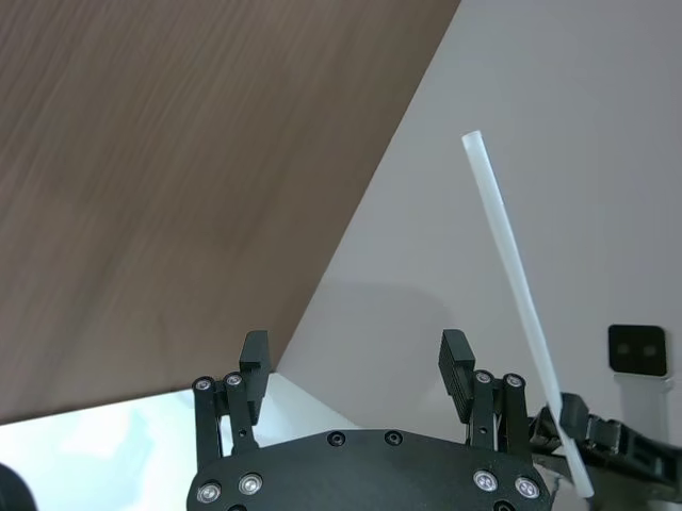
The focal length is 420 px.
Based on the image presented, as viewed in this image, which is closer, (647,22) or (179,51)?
(179,51)

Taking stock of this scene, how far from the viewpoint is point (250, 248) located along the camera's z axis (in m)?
0.537

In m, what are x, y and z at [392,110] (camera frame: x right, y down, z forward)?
(0.087, -0.245, 0.694)

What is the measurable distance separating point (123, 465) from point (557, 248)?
582 mm

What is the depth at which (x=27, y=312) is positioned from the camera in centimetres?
32.2

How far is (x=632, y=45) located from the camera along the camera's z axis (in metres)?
0.556

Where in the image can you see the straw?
(517, 286)

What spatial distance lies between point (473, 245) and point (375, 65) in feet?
0.994

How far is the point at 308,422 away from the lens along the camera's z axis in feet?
2.079

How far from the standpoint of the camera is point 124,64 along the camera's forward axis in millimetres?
304

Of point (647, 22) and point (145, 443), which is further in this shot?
point (647, 22)

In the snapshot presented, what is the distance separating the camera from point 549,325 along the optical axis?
0.592 meters

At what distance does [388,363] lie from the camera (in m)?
0.707

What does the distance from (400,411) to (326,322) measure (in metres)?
0.198

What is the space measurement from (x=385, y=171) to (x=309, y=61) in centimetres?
29.4

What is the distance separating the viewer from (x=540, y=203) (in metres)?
0.604

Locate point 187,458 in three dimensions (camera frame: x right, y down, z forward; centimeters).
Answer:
(-15.4, 20.2, 41.8)
